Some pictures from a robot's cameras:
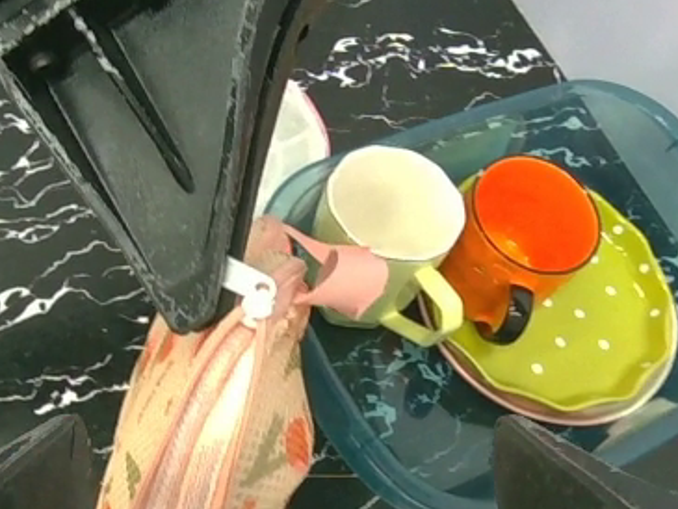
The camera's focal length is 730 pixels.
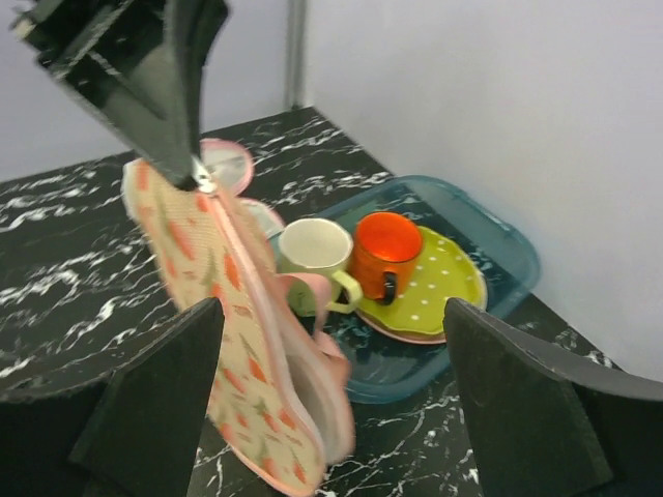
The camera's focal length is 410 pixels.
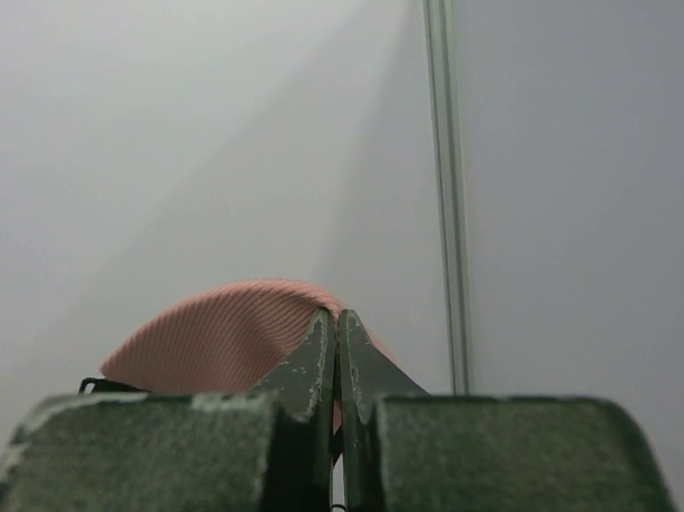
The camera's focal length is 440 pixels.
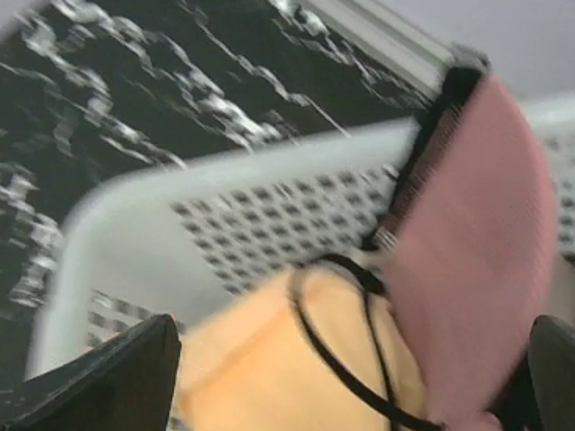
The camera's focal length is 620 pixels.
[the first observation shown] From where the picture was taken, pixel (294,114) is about 567 mm away.
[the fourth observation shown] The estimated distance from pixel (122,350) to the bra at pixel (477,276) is 153 mm.
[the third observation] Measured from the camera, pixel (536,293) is 555 mm away.
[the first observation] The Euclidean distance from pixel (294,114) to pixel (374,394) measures 222 mm.
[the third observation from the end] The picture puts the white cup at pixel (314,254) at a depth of 456 mm.
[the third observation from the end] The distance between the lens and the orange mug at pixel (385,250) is 504 mm.
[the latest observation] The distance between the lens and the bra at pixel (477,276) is 232 mm.
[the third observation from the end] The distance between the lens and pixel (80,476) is 68 mm.
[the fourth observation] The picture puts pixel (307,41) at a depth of 461 mm.
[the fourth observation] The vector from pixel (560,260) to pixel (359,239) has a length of 101 mm.
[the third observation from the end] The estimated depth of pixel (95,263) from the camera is 549 mm.
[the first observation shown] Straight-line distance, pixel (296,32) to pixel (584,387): 398 mm.
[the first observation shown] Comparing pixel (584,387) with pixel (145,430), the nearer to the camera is pixel (145,430).
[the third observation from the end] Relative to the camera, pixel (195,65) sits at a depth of 229 mm.
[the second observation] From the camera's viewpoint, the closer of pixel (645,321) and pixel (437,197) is pixel (645,321).
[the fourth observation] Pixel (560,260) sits 275 mm from the camera.
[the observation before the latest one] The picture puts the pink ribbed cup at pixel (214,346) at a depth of 152 mm.
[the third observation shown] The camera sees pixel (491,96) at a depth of 587 mm.
